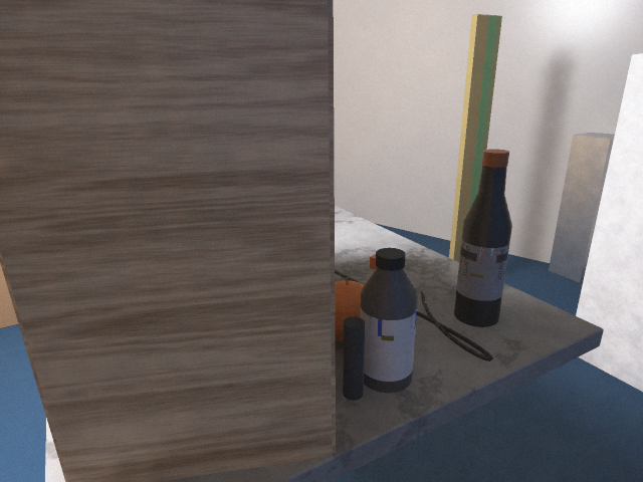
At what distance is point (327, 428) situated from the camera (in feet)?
1.277

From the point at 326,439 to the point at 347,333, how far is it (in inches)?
3.91

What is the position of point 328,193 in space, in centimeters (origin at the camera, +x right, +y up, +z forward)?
(0.5, 3.4, 31.4)

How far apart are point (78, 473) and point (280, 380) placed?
0.598 ft

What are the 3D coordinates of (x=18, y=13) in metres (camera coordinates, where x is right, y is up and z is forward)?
(-0.169, 0.127, 0.249)

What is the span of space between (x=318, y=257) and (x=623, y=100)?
1.730 m

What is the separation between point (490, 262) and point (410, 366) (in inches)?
7.14

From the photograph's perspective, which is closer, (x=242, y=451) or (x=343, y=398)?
(x=242, y=451)

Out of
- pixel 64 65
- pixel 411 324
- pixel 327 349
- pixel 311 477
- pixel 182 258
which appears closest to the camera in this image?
pixel 64 65

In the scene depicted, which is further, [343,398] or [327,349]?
[343,398]

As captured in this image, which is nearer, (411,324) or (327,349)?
(327,349)

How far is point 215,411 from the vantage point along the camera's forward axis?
0.364 m

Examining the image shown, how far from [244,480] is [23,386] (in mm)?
1875

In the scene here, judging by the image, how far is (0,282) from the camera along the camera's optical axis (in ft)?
7.093

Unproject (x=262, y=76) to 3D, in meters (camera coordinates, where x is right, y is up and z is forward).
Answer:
(-0.037, 0.104, 0.281)

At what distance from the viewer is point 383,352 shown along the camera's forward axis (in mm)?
463

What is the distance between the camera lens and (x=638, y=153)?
157.3cm

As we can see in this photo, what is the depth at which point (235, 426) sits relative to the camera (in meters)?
0.373

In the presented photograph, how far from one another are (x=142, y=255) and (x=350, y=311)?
28.2 centimetres

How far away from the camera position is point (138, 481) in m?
0.376

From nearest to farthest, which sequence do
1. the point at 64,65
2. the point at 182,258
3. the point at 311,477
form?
the point at 64,65 → the point at 182,258 → the point at 311,477

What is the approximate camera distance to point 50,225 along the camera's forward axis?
0.956ft

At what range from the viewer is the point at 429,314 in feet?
2.043
